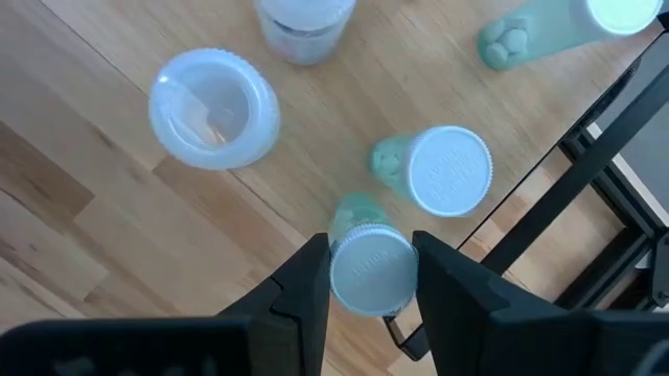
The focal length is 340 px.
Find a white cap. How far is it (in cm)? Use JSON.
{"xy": [374, 256], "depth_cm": 9.5}
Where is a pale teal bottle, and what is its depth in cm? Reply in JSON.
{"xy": [547, 26], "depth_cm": 11.9}
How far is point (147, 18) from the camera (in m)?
0.135
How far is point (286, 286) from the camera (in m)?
0.069
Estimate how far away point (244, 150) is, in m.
0.091
